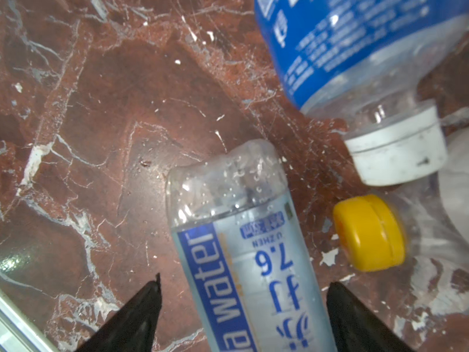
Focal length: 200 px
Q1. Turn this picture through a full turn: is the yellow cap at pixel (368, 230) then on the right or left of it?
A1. Right

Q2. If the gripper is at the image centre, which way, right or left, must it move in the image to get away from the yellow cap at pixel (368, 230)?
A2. Left

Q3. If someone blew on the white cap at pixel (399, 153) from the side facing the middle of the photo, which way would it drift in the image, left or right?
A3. Right

